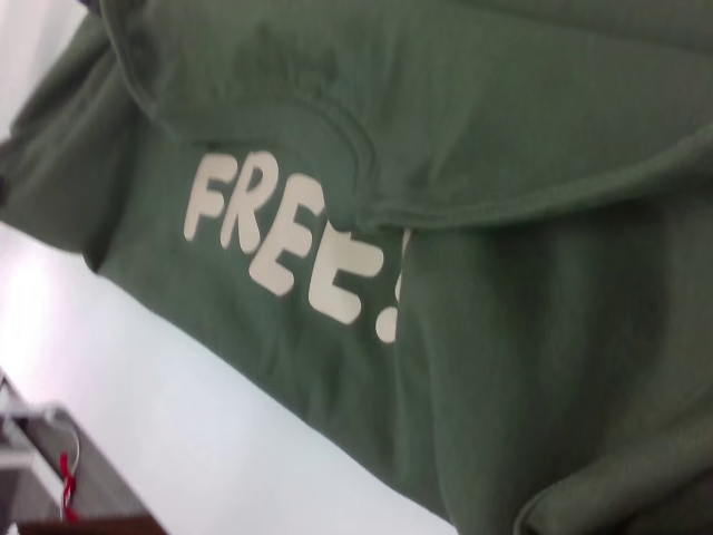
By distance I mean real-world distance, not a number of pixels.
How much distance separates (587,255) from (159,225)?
0.25 meters

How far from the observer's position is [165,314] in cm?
35.6

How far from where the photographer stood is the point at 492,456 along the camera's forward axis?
0.21 m

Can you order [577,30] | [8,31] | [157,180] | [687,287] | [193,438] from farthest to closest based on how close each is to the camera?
[8,31] > [157,180] > [193,438] > [577,30] > [687,287]

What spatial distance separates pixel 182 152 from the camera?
377 mm

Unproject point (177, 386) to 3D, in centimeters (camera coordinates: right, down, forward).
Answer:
(-9.5, 6.0, 34.8)

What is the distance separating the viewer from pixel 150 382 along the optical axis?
1.199 feet

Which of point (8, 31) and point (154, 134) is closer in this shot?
point (154, 134)

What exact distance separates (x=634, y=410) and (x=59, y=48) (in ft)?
1.73

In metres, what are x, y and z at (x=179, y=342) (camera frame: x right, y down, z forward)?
(-0.096, 0.038, 0.355)

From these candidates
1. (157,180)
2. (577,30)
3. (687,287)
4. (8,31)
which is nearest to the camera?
(687,287)

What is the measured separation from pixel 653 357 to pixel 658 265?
0.03 meters

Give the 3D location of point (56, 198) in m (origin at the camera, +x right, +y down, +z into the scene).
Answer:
(-0.179, -0.041, 0.397)

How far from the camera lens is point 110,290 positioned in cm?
42.0

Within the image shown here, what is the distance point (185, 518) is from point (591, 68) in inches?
10.29

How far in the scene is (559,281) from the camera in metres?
0.21

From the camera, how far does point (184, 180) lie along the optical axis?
373 mm

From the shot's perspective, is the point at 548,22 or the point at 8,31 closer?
the point at 548,22

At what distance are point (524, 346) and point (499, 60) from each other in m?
0.10

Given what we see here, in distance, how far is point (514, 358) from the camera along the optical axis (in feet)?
0.69

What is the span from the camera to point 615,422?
0.20 meters

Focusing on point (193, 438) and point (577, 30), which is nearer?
point (577, 30)

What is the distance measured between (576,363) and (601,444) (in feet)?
0.08
